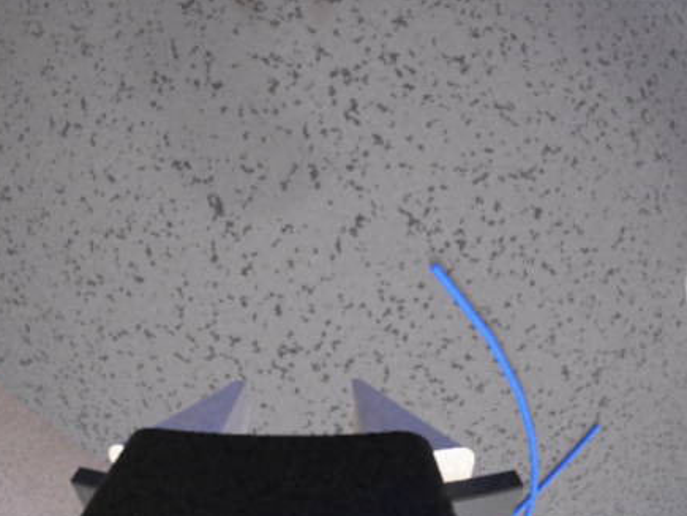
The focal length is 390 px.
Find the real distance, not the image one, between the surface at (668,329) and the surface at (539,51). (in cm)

The distance separating the surface at (668,329) and the surface at (539,51) is roughly 23.8 centimetres.

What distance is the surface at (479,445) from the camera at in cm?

The photo places the surface at (479,445) at a depth of 25.2 centimetres.

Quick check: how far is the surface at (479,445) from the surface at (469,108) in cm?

The 3D distance between the surface at (479,445) and the surface at (469,108) comes to 23.0 centimetres.

